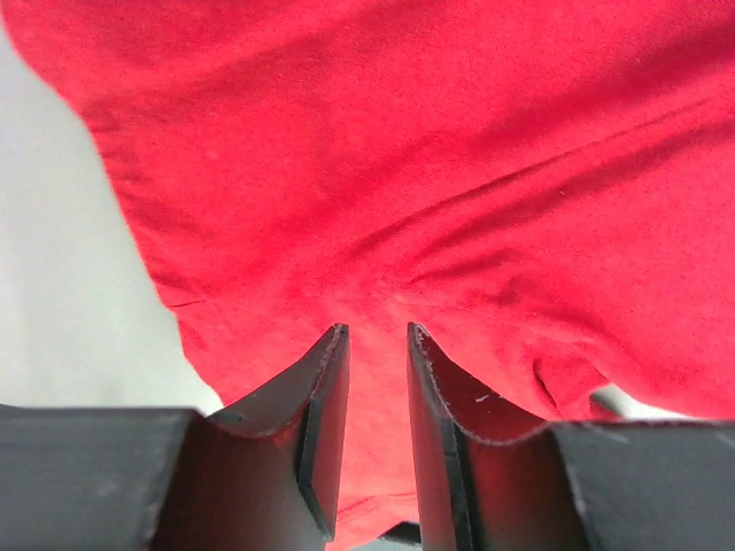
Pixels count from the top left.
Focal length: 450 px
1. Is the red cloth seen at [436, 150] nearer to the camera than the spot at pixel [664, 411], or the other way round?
the red cloth seen at [436, 150]
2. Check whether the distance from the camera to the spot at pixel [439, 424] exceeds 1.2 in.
yes
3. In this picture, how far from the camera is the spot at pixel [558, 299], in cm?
18.2 cm
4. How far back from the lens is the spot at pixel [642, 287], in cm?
18.1 cm
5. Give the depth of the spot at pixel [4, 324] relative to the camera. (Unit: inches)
8.6 in
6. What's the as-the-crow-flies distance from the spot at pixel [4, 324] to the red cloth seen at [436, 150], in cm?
22.4 cm
